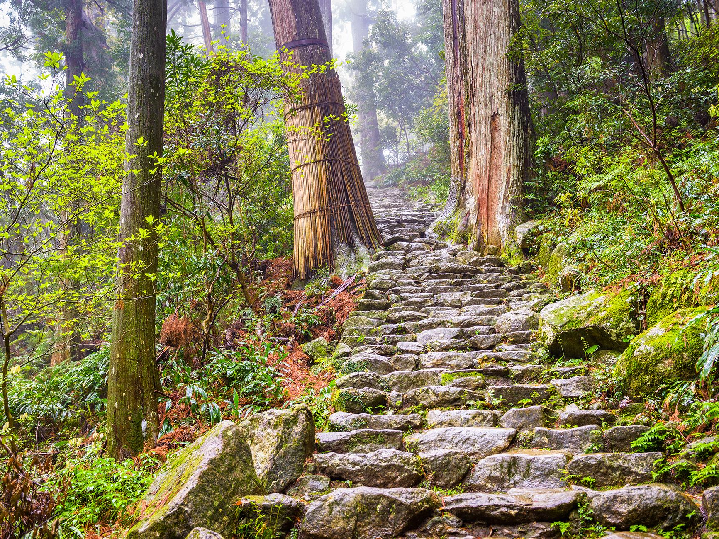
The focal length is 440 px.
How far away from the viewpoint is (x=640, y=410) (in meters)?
2.91

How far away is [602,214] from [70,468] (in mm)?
5673

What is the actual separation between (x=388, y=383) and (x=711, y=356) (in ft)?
7.36

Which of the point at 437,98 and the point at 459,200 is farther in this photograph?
the point at 437,98

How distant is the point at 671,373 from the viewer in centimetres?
287

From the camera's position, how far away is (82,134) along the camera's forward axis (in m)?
4.93

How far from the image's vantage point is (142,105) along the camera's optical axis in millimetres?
4282

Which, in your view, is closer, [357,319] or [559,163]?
[357,319]

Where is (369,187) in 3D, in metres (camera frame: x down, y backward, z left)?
(-3.89, -20.74, -0.47)

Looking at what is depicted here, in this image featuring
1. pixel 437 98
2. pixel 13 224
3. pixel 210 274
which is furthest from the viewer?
pixel 437 98

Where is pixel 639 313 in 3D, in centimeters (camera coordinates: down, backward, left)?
(35, -352, -219)

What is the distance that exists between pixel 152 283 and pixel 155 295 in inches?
6.1

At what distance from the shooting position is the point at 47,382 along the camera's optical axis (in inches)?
225

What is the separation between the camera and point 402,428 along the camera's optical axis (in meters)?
3.28

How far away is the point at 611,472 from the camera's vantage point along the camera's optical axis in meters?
2.45

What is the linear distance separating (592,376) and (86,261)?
200 inches

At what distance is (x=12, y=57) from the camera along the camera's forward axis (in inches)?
933

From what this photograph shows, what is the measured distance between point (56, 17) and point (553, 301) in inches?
599

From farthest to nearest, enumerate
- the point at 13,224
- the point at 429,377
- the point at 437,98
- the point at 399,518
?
1. the point at 437,98
2. the point at 429,377
3. the point at 13,224
4. the point at 399,518

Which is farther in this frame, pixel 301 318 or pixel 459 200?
pixel 459 200

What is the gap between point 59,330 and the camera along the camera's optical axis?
7.49 m

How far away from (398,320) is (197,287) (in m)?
2.39

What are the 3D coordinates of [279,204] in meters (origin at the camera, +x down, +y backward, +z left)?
(-1.19, -7.97, 1.48)
